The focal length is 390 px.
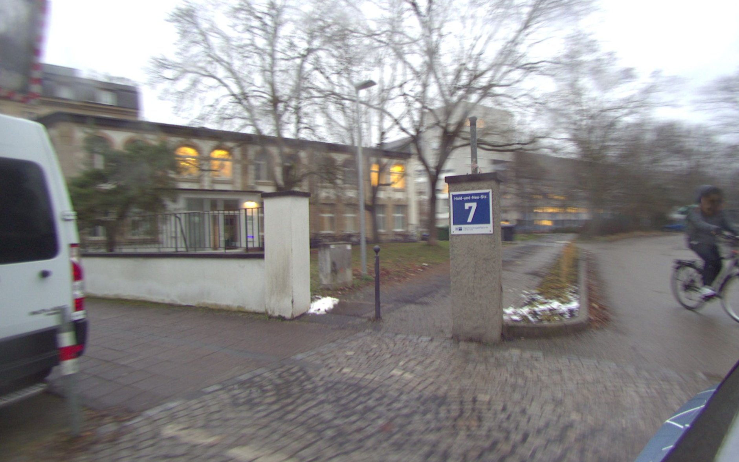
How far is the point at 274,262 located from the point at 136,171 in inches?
571

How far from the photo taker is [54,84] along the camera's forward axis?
276 centimetres

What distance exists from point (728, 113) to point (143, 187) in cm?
3550

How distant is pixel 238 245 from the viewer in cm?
687

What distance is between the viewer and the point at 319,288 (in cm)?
803

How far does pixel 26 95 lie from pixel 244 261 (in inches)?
166

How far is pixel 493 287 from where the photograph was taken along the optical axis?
794cm

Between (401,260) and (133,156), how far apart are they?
1341 centimetres

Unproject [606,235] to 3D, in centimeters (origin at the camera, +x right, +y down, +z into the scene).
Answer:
(1736, 28, 2880)

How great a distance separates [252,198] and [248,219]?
19040 millimetres

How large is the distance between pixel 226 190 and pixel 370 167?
12.7 metres

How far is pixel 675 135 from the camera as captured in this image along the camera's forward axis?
3469cm

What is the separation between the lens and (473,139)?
485 centimetres

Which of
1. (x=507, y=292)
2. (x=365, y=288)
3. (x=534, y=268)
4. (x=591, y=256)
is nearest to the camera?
(x=507, y=292)

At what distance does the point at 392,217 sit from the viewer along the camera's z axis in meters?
33.7

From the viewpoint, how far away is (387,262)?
42.6ft

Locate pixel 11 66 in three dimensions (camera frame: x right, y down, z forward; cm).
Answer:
(-231, -102, 249)

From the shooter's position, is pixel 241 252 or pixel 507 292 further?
pixel 507 292

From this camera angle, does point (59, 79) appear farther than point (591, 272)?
No

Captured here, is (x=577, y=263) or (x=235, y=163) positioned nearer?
(x=577, y=263)

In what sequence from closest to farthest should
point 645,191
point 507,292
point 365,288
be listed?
1. point 507,292
2. point 365,288
3. point 645,191

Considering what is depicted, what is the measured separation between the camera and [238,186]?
86.7 feet

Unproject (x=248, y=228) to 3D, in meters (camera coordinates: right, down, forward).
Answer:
(-2.10, -0.04, 6.71)
